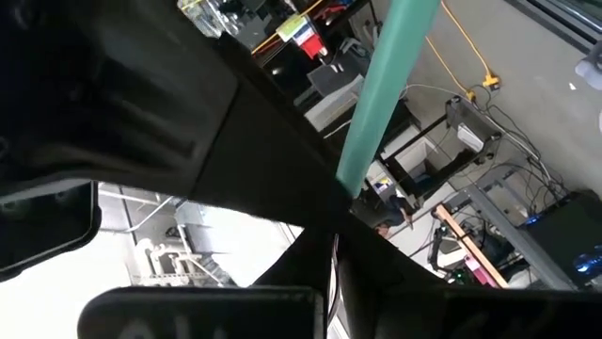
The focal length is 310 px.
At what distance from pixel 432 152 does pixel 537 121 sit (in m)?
2.183

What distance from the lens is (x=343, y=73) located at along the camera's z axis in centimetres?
386.4

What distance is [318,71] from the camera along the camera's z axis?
12.441 ft

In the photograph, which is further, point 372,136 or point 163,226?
point 163,226

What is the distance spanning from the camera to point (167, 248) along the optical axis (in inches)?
123.92

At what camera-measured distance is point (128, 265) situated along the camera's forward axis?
279.7 centimetres

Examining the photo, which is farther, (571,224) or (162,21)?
(571,224)

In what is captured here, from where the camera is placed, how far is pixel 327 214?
81mm

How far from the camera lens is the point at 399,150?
168.71 inches

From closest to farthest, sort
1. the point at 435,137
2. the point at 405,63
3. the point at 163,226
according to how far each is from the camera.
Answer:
the point at 405,63
the point at 163,226
the point at 435,137

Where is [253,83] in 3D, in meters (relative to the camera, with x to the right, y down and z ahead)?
(-0.011, -0.020, 0.067)

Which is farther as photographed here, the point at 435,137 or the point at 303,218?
the point at 435,137

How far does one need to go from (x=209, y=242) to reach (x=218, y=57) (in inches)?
148.22

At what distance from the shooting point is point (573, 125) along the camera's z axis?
174.8 centimetres

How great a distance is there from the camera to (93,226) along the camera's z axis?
0.114 m

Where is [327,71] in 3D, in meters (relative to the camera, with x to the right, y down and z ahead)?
(0.296, -1.277, 3.808)

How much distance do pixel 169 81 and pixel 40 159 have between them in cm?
3.0

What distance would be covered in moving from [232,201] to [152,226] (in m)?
3.701

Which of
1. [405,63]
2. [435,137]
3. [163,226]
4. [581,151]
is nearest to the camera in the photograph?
[405,63]

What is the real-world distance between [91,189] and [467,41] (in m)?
2.463

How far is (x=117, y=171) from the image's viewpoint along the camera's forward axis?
0.065 m

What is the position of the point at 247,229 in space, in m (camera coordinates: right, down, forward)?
(-0.729, 0.724, 3.948)
